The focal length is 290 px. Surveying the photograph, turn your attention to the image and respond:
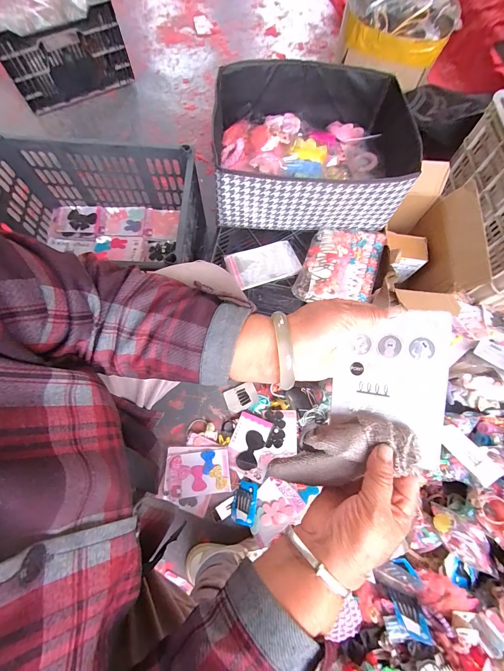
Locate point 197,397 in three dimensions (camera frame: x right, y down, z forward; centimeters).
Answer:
(-14.7, 16.7, 78.4)

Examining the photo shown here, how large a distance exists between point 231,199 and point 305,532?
1.944 ft

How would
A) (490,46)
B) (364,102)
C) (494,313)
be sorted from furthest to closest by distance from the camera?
1. (490,46)
2. (494,313)
3. (364,102)

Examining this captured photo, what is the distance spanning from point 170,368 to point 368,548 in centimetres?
22.5

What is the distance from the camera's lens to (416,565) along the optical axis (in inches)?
25.00

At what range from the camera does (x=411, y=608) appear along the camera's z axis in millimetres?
614

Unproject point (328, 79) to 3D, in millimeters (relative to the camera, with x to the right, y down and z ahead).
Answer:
(176, -591, 672)

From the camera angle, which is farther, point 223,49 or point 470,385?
point 223,49

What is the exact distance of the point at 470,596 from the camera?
23.11 inches

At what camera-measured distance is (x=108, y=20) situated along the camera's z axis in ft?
3.249

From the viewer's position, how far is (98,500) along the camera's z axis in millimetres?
218

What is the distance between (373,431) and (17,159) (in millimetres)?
1012

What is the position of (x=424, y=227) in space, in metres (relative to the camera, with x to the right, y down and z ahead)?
(0.490, -0.306, 0.826)

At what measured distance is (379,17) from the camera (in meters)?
0.862

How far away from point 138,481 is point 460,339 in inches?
33.77

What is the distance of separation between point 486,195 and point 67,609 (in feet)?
3.732

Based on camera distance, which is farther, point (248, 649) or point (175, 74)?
point (175, 74)

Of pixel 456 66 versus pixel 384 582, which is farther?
pixel 456 66

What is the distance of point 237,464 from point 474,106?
4.301 ft

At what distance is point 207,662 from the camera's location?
0.210m

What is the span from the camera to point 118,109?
3.758ft

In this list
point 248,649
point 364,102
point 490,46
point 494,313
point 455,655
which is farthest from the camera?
point 490,46

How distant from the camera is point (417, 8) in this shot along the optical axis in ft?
2.863
